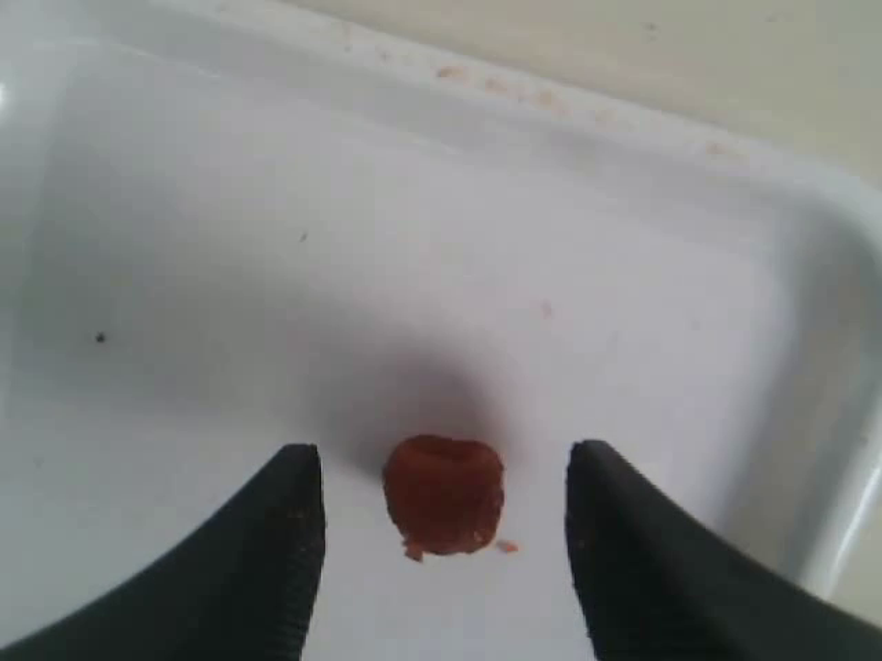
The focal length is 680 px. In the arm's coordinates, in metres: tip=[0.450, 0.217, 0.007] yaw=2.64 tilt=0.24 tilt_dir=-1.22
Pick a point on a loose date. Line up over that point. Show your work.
Loose date: at (443, 492)
Where the gripper would land: (452, 479)
Offset right in the image ≈ -0.002 m
Offset up in the image ≈ -0.003 m
Image right, in the arm's axes = (cos(yaw), sin(yaw)) = (cos(2.64), sin(2.64)) = (-0.877, 0.481)
Image up, in the arm's axes = (-sin(yaw), cos(yaw)) = (-0.481, -0.877)
Move = offset right · image right + offset up · image up = -0.002 · (-0.877, 0.481) + (-0.003) · (-0.481, -0.877) = (0.003, 0.002) m
Goal = tip + move = (0.450, 0.217) + (0.003, 0.002) = (0.453, 0.219) m
Distance to move = √(0.003² + 0.002²) = 0.004 m
Lined up before moving (within 0.02 m)? 0.004 < 0.02, so yes
